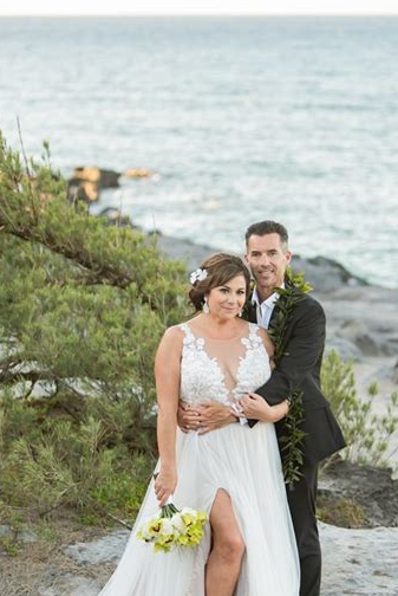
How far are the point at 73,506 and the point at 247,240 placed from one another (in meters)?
2.61

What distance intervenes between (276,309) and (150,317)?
102 inches

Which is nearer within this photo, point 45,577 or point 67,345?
point 45,577

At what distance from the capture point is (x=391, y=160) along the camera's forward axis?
54.0 meters

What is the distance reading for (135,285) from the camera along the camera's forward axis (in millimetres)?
8454

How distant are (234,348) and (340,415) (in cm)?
440

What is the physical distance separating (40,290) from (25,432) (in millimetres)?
1035

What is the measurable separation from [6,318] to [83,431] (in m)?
1.10

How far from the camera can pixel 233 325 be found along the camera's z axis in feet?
18.6

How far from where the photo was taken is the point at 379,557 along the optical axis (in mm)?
6896

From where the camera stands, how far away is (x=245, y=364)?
18.3 ft

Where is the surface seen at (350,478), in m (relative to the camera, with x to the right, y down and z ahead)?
(1.30, 1.54, 9.39)

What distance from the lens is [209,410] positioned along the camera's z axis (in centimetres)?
549

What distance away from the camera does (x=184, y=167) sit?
5162cm

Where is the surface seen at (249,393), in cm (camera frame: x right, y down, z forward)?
(26, 48, 555)

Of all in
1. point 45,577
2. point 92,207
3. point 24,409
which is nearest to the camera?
point 45,577

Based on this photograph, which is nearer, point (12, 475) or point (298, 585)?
point (298, 585)

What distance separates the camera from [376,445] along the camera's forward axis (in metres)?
11.2

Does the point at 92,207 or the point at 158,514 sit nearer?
the point at 158,514

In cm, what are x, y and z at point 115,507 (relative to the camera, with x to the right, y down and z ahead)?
(-56, 141, 740)

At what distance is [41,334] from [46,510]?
1.30 m

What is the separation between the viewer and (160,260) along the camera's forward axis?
910 centimetres

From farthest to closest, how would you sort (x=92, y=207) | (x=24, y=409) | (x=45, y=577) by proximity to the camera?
(x=92, y=207) → (x=24, y=409) → (x=45, y=577)
